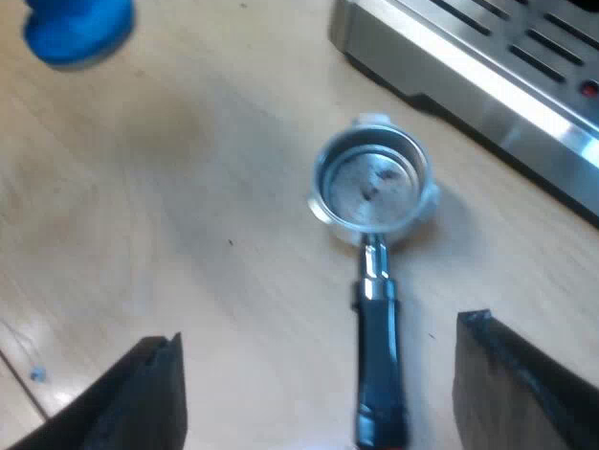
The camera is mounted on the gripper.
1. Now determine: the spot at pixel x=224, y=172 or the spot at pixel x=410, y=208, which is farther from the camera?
spot at pixel x=224, y=172
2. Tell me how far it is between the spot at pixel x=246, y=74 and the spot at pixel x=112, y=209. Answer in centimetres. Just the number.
12.9
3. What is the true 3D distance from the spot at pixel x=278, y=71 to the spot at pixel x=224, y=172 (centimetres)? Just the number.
8.6
